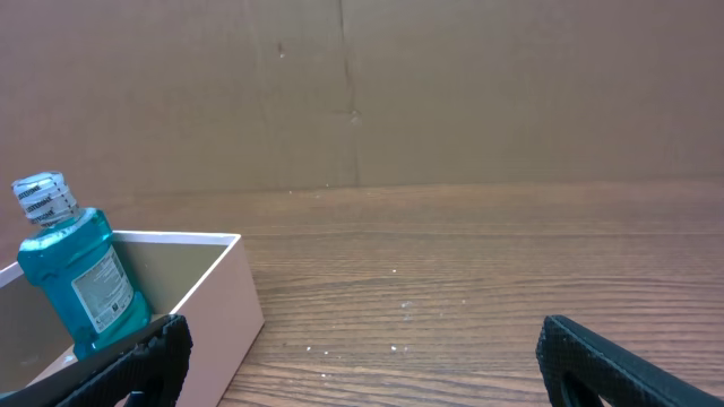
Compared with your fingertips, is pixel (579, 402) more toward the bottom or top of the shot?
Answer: Pixel (579, 402) is nearer the bottom of the shot than the fingertips.
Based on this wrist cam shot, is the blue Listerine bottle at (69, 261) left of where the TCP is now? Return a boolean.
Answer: True
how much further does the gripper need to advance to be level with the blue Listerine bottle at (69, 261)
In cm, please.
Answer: 16.6 cm from the fingertips.
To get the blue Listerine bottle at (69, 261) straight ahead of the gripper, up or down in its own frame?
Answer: You'd move down.
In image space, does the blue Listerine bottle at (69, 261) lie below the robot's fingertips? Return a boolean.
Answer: False.
